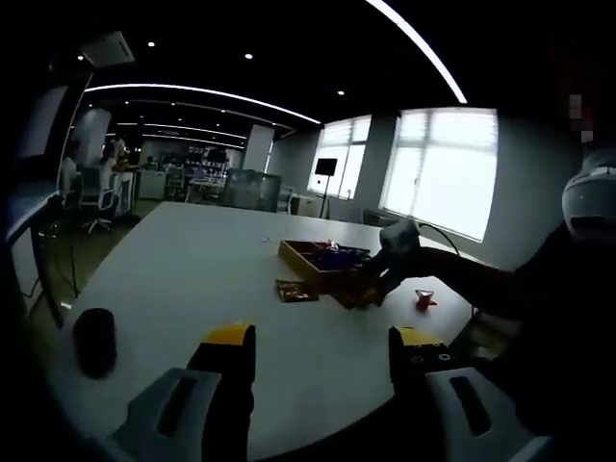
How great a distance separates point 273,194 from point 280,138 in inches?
202.58

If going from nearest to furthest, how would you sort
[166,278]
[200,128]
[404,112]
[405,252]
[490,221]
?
1. [166,278]
2. [405,252]
3. [490,221]
4. [404,112]
5. [200,128]

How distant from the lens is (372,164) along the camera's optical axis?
3258mm

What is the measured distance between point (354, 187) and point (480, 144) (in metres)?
2.35

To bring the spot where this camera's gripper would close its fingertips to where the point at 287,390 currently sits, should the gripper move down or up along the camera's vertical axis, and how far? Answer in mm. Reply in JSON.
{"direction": "down", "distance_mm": 113}

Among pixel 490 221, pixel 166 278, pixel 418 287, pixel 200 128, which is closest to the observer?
pixel 166 278

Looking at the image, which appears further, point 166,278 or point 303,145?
point 303,145

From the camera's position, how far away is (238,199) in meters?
1.41

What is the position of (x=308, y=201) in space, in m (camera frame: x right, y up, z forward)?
(-0.202, 0.603, 3.697)

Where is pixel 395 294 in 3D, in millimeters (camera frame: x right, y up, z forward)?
(189, -149, 465)

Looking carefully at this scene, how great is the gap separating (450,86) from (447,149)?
950mm

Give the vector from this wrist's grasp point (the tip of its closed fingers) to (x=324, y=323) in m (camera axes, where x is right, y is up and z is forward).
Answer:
(0.011, -0.093, 0.178)

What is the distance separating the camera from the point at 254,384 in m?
0.16

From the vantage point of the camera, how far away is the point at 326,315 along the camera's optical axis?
0.33 m

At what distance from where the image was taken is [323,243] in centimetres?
62.2

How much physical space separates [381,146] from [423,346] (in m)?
3.54

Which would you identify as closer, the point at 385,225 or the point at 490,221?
the point at 490,221

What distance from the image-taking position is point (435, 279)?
0.64 m

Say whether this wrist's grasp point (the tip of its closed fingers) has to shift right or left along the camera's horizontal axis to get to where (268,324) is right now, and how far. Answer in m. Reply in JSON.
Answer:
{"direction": "left", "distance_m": 0.072}

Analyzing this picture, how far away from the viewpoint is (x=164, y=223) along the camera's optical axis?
549mm

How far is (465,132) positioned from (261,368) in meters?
3.08

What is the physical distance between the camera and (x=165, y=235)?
1.517ft

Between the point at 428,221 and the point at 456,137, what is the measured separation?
4.233 feet

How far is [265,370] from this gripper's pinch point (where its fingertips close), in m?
0.13

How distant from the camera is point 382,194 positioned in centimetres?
307.5

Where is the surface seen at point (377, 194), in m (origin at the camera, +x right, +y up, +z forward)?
(0.948, 0.641, 3.152)

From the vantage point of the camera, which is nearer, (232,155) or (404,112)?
(404,112)
